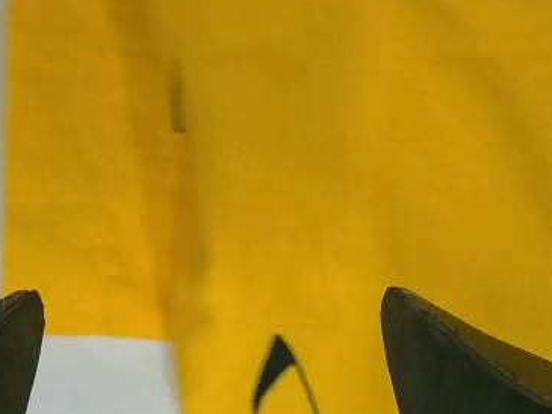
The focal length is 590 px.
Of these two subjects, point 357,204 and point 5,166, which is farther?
point 357,204

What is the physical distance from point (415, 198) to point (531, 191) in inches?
2.31

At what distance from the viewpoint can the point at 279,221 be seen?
271 mm

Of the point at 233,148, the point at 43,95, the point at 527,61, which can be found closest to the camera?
the point at 43,95

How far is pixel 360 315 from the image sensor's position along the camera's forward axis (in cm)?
29.6

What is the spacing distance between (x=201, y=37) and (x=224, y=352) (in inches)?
5.77

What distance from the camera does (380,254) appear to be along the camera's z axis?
0.288m

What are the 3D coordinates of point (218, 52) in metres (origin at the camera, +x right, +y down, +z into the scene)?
(-0.024, -0.064, 0.244)

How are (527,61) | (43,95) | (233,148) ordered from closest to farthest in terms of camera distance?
(43,95)
(233,148)
(527,61)

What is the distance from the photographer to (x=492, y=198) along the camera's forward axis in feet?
0.961

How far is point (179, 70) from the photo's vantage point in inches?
9.55

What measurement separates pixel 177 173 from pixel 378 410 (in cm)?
16.8

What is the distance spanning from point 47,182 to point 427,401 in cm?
18.3

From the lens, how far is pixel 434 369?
11.7 centimetres

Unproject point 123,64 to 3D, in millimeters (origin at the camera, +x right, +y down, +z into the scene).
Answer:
(-62, -58, 236)

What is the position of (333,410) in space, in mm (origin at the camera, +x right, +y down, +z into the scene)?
(30, 106, 310)

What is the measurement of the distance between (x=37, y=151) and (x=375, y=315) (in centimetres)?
17.7

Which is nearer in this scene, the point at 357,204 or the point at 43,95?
the point at 43,95

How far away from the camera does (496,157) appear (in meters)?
0.287

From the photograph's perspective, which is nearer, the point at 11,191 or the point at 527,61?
the point at 11,191

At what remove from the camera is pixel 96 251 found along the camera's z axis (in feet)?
0.839

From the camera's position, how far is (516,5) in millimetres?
268

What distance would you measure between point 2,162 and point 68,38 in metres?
0.058
